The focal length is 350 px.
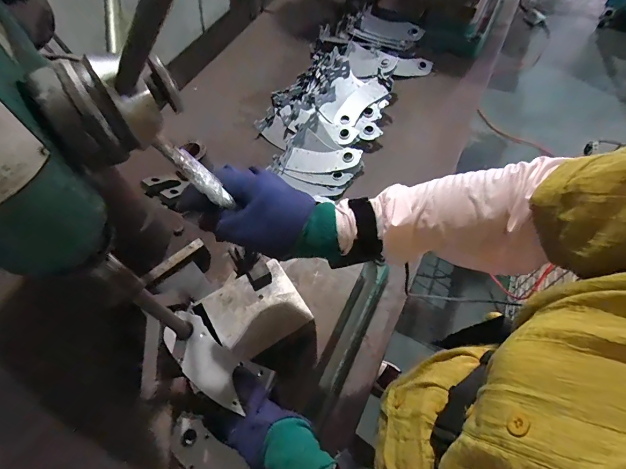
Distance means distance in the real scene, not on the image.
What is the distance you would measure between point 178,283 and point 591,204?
55.1cm

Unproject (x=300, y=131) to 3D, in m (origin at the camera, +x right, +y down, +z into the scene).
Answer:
(-0.029, -0.246, 0.830)

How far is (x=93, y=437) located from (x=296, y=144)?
68.2 cm

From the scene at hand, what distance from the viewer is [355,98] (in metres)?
0.871

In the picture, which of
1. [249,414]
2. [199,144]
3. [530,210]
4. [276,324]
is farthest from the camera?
[199,144]

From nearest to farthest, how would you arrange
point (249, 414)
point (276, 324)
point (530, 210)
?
point (530, 210) → point (249, 414) → point (276, 324)

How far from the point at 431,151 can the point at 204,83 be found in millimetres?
669

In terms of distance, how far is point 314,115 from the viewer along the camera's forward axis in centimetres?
84.7

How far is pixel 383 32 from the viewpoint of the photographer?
3.260ft

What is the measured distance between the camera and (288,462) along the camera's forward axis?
36.4cm

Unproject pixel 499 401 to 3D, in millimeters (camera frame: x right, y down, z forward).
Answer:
(123, 110, 228)

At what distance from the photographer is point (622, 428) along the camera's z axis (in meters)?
0.171

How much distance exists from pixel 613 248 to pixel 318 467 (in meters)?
0.338

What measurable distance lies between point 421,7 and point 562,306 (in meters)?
1.121

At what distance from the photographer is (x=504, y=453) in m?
0.207

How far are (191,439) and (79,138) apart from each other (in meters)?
0.481

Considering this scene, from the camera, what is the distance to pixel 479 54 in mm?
1028

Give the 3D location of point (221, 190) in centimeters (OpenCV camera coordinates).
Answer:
(-8.7, -4.2, 33.1)

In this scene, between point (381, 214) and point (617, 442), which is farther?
point (381, 214)

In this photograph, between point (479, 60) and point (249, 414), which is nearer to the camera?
point (249, 414)

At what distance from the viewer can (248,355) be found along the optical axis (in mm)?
468

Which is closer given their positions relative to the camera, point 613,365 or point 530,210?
point 613,365

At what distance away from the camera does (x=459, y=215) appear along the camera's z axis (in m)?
0.337
